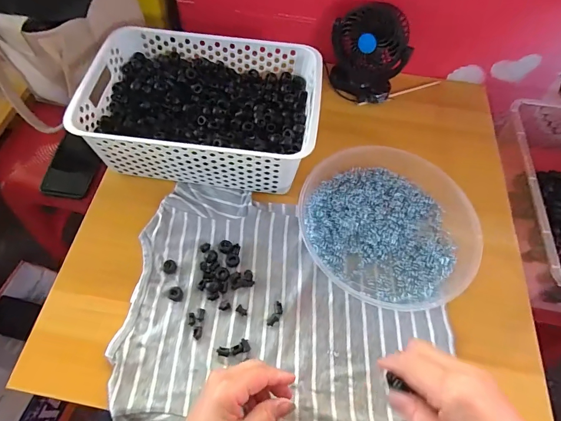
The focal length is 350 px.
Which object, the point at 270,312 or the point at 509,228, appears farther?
the point at 509,228

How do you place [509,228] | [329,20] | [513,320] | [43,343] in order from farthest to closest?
[329,20], [509,228], [513,320], [43,343]

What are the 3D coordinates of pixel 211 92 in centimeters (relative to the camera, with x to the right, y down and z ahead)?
(-10.8, -18.1, 52.4)

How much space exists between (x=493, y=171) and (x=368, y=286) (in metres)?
0.291

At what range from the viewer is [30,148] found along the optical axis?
25.60 inches

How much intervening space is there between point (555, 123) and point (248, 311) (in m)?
0.709

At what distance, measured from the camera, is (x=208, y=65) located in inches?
20.62

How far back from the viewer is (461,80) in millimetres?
656

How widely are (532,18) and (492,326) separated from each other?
45.4 centimetres

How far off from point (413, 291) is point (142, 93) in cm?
46.0

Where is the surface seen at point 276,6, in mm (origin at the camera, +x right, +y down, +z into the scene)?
(-9, -357, 600)

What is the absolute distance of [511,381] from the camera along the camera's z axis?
445 mm

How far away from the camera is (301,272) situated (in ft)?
1.513

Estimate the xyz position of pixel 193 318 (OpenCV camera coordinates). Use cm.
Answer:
(-10.6, 12.8, 42.4)

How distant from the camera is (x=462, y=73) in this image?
64.9 cm

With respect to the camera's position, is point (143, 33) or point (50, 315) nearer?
point (50, 315)

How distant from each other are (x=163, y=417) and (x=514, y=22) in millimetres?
721

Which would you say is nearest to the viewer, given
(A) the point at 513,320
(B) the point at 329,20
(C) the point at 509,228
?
(A) the point at 513,320

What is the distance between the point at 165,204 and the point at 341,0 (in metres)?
0.430

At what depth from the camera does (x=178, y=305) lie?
1.419 feet

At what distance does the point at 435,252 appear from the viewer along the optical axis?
0.479 meters

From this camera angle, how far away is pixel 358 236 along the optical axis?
0.478 m
